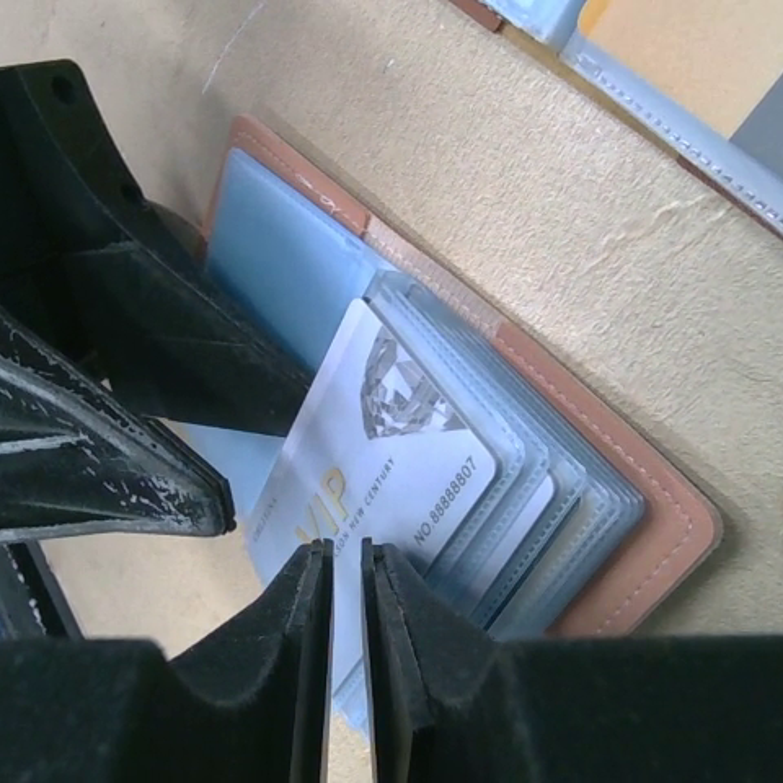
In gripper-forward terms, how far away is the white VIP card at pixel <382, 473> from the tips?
0.012 metres
